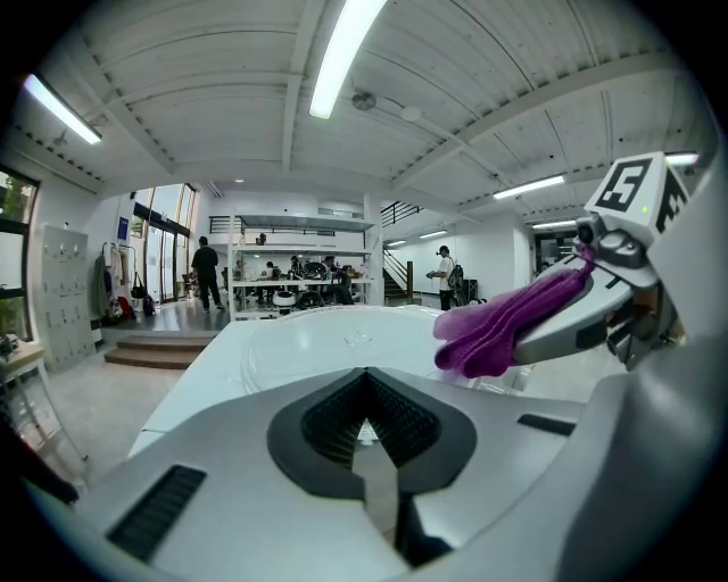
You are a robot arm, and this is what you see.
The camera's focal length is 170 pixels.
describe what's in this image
A wide fisheye view from a gripper over a white table, with a second gripper on the right holding something purple and people and shelves in the room behind.
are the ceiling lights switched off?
No, they're on.
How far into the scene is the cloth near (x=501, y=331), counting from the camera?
10 cm.
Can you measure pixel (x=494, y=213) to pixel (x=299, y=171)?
502 cm.
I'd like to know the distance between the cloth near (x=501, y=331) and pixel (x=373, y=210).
317 cm.
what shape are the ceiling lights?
Long, narrow strips
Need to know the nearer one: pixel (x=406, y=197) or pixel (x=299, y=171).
Pixel (x=299, y=171).
